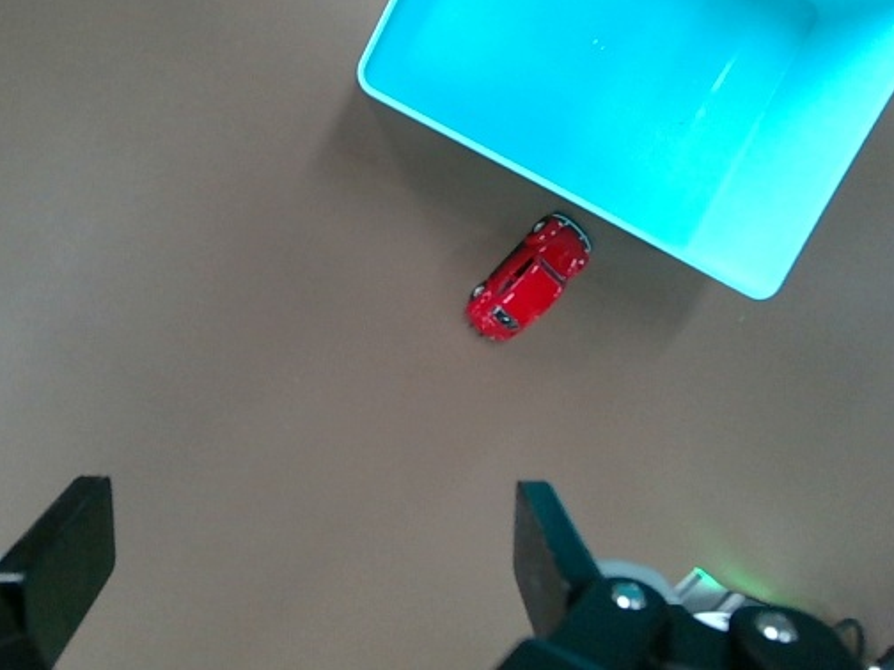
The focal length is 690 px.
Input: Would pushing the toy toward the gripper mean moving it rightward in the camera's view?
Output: no
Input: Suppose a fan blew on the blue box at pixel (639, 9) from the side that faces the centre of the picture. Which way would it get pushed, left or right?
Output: right
